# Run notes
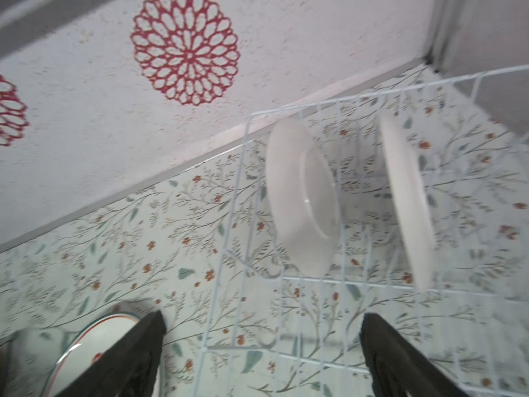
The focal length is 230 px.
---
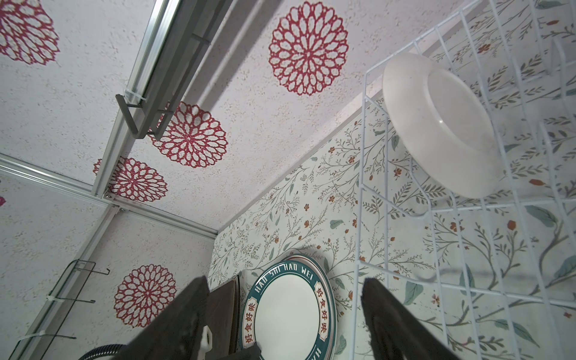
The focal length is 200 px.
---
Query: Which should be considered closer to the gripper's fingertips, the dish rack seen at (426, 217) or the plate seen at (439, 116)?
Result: the plate
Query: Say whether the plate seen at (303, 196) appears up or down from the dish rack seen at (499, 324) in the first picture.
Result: up
